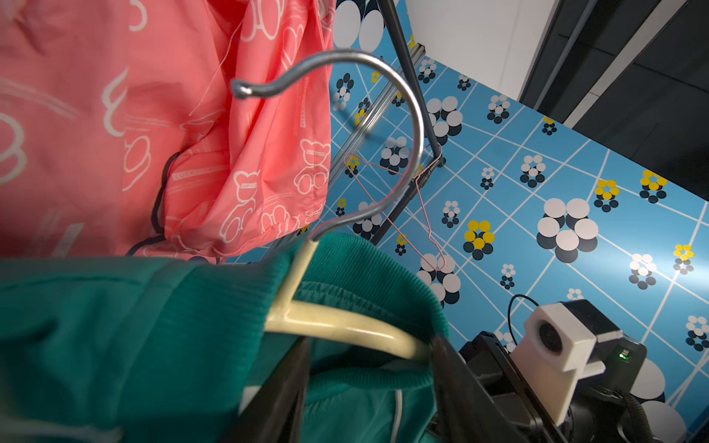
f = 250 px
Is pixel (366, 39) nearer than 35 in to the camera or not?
Yes.
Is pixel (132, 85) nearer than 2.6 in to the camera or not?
No.
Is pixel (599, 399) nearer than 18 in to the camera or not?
Yes.
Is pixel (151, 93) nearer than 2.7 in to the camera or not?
No.
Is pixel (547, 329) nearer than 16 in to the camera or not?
Yes.
